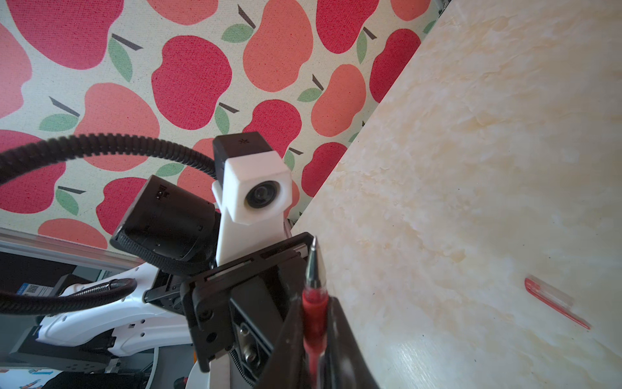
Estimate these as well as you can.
Which of the two, the surface at <543, 259> or the surface at <447, 249>, is further from the camera? The surface at <447, 249>
Distance of the surface at <212, 275> from the lens? 14.5 centimeters
Is the surface at <466, 210> nearer to the camera than the surface at <240, 321>, or the other way round? The surface at <240, 321>
For this image, determine the depth of the surface at <257, 149>. 12.5 centimeters
Is the camera more than 6 centimeters away from the surface at <280, 277>? Yes
